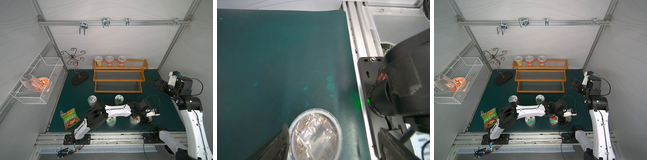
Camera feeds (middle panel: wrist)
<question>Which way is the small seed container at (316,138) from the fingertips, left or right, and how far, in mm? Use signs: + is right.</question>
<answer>-22</answer>
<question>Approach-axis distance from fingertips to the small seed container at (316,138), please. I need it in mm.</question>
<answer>11</answer>
